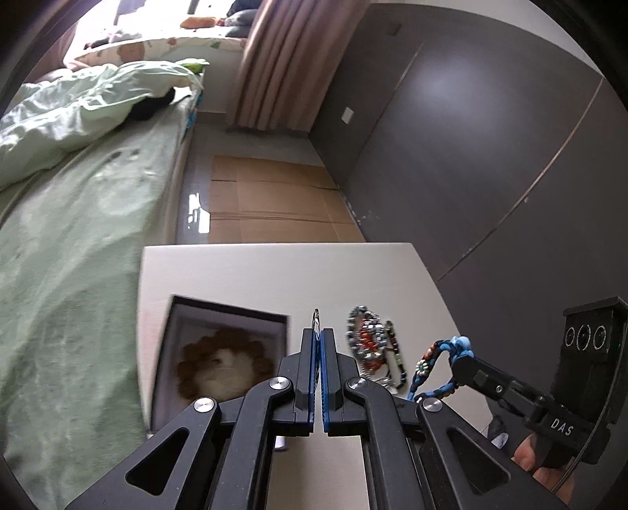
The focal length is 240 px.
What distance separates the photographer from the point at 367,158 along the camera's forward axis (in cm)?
103.1

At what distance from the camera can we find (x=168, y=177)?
1.314ft

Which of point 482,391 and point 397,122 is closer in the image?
point 482,391

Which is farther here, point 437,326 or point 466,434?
point 437,326

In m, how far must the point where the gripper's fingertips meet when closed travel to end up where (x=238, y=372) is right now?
0.113

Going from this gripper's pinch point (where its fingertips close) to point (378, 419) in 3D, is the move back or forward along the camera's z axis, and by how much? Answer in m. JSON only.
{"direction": "back", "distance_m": 0.072}

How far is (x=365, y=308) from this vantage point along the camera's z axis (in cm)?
30.1

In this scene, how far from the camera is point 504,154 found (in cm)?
47.1

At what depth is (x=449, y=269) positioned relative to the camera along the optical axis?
2.306ft

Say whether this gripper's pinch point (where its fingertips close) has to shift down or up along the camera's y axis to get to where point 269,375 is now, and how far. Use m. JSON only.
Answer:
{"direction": "down", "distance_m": 0.059}

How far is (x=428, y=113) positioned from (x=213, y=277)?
2.975 ft

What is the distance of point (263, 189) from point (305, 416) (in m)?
1.114

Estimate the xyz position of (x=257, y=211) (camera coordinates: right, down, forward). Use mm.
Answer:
(-246, -258, 970)

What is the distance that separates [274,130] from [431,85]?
1.156 meters

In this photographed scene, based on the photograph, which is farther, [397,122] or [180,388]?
[397,122]

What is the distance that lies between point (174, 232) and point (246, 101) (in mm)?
1054

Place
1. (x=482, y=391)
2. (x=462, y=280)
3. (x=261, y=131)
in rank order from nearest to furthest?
1. (x=482, y=391)
2. (x=462, y=280)
3. (x=261, y=131)

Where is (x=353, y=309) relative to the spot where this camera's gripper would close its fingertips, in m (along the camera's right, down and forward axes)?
(0.046, 0.012, 0.170)

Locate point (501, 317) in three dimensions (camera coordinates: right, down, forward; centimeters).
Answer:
(52.6, 12.8, 53.3)

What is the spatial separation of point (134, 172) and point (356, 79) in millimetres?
1264

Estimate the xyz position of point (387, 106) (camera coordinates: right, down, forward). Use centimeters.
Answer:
(31.7, -74.2, 85.6)

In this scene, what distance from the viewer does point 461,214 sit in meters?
0.644

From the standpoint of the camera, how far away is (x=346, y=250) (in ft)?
1.178

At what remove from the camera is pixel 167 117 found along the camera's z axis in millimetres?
445

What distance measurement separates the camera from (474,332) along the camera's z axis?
61.6 centimetres

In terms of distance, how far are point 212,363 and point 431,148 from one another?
0.888 meters

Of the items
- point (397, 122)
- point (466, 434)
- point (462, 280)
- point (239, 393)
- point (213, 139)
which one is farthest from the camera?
point (213, 139)
